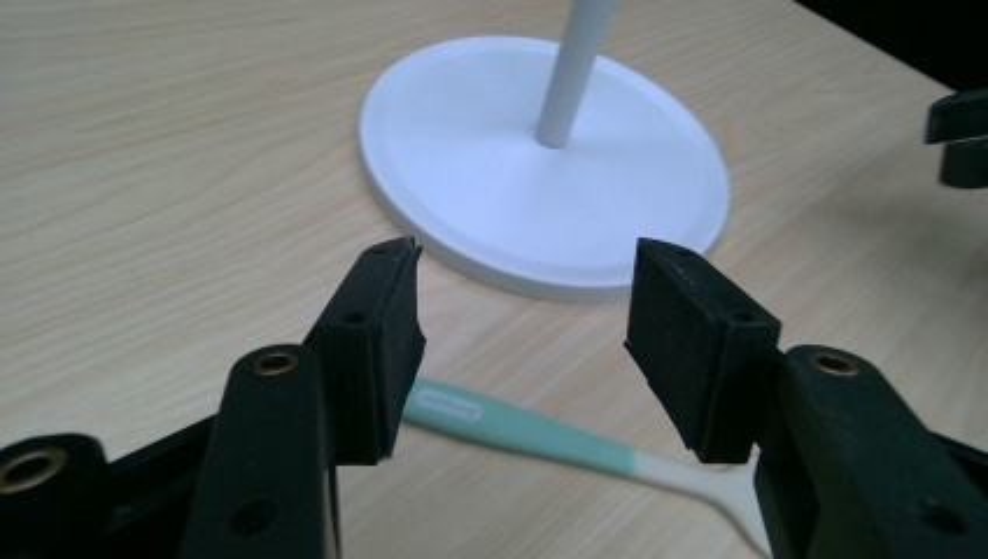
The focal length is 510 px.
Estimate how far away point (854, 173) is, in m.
0.34
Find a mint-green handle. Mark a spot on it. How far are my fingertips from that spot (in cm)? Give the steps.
Where the fingertips would meet: pixel (538, 288), depth ≈ 11.2 cm
Mint-green handle: pixel (450, 411), depth ≈ 18.6 cm
Ahead = object depth − fingertip depth = 18.6 − 11.2 = 7.4 cm
Right of the fingertips ≈ -2.6 cm
Down from the fingertips ≈ 4.6 cm
Total distance = √(ahead² + right² + down²) = √(7.4² + (-2.6)² + 4.6²) = 9.1 cm
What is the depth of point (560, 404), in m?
0.20
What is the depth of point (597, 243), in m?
0.24
